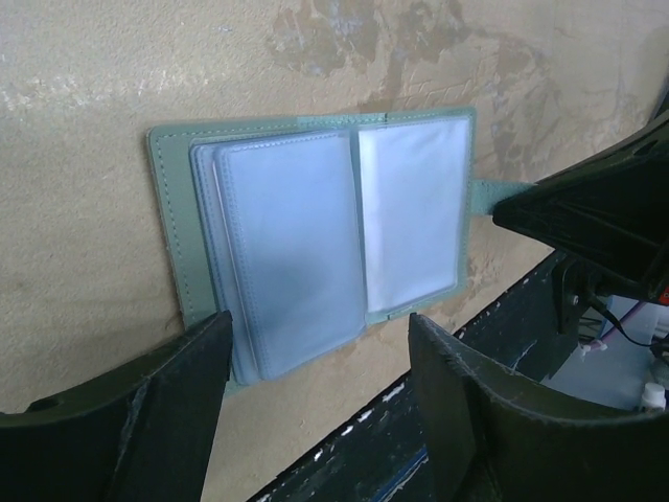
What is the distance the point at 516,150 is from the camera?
28.3 cm

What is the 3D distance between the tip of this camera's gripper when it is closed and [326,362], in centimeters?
6.1

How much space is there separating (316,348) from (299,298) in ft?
0.08

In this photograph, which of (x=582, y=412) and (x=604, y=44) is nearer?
(x=582, y=412)

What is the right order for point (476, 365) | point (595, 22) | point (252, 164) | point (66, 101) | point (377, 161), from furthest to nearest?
point (595, 22), point (377, 161), point (252, 164), point (66, 101), point (476, 365)

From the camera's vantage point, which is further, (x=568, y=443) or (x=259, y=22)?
(x=259, y=22)

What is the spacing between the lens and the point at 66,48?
113 mm

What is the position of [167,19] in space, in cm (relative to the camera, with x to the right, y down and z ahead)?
(-5.5, -7.5, 12.8)

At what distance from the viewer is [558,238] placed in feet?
0.71

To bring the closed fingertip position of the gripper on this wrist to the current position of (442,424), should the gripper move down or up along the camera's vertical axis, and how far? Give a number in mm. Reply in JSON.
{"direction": "down", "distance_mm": 18}

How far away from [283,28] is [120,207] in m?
0.09

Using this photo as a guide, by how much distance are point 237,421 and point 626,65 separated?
460 millimetres

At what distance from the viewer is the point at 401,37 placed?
19.4 centimetres

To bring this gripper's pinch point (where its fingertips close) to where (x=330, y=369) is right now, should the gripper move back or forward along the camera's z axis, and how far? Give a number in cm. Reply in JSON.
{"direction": "forward", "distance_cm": 5.7}

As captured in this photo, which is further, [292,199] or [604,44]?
[604,44]

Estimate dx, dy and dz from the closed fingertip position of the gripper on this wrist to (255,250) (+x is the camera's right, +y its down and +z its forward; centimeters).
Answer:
(-2.3, -2.6, 0.1)

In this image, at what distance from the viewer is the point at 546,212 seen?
21.4 centimetres

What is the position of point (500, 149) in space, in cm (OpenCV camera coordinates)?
(10.5, -7.0, 26.9)

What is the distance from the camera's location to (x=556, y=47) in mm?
293

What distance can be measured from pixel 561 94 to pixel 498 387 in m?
0.31

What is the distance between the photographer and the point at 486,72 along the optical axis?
9.57 inches

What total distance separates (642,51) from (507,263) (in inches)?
11.56

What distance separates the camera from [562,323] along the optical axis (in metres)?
0.37

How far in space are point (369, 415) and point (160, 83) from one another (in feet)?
0.62

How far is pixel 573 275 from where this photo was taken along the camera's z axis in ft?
1.20

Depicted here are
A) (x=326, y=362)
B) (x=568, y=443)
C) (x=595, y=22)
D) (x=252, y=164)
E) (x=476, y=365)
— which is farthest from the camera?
(x=595, y=22)

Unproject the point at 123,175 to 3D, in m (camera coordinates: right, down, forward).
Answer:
(-0.069, -0.025, 0.129)
